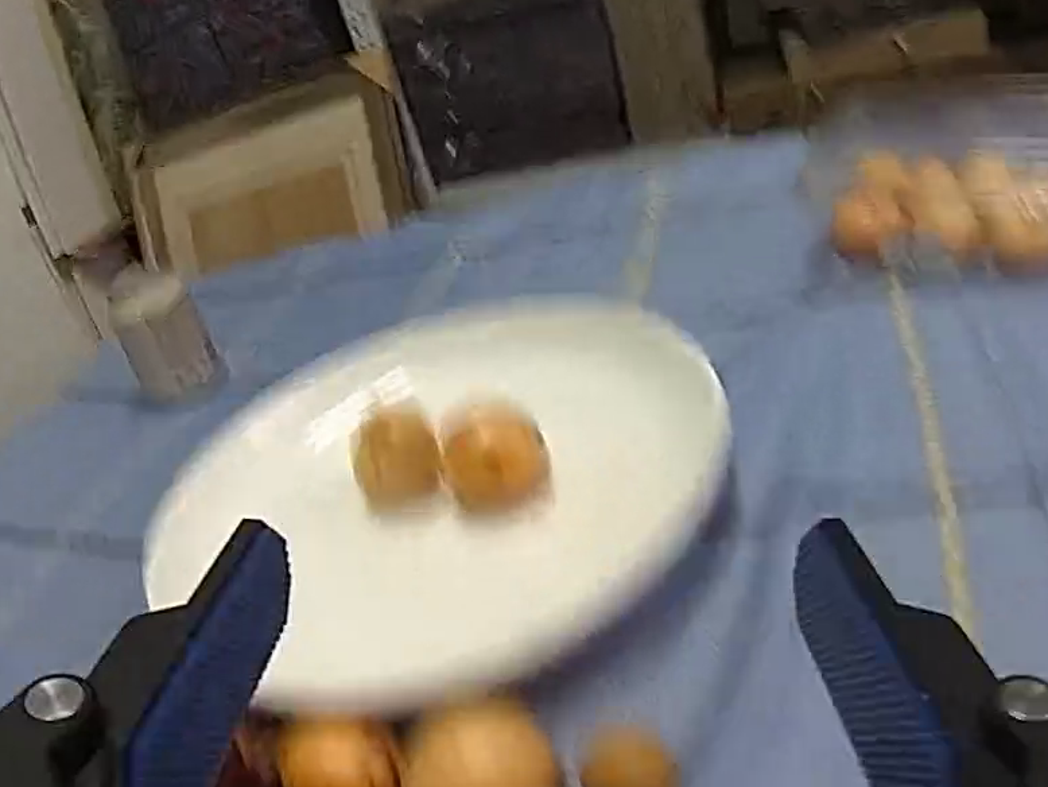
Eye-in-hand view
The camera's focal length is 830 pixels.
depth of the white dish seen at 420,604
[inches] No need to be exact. Estimated at 12 in.
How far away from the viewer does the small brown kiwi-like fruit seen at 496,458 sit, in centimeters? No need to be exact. Roughly 32 cm from the viewpoint.
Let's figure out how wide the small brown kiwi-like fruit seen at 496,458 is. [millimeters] I'd put it at 42 mm.
